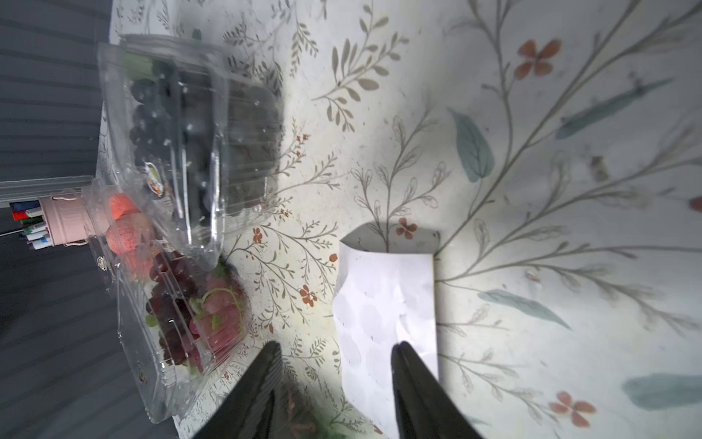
Give me the range from the camera to the white sticker sheet seen at x=383, y=303. Give it in centimeters.
14.9

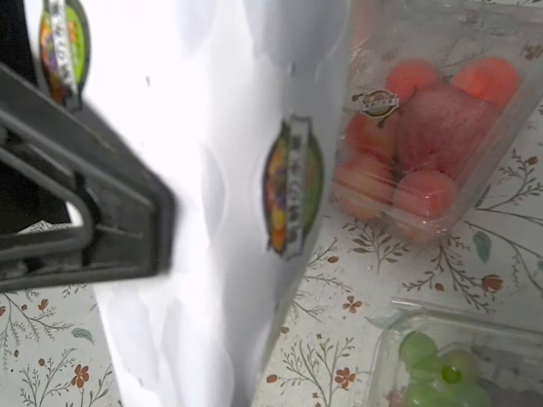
Give me the range from the camera to the white sticker sheet seen at x=217, y=127. Give it in centimeters.
7.1

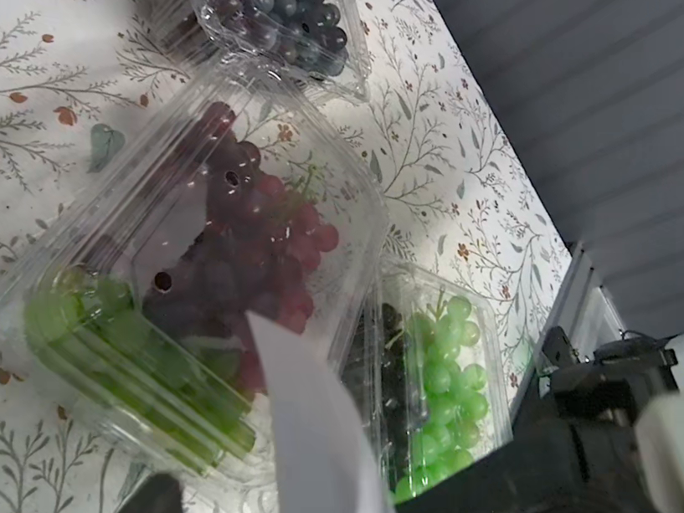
Give me the range from the camera to the spot at x=143, y=43. Give it in centimeters.
37.8

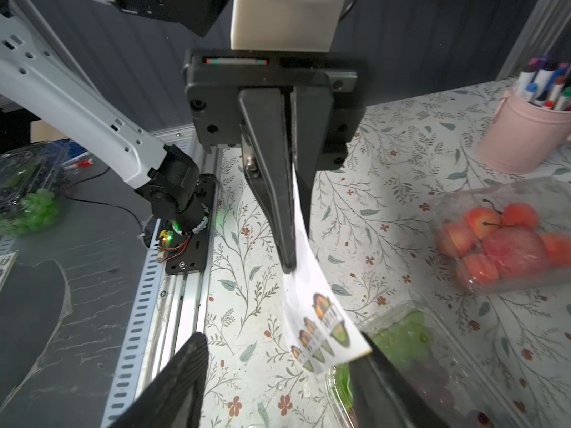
Give me the range from the camera to the spot at x=529, y=28. Give it in centimeters.
53.4

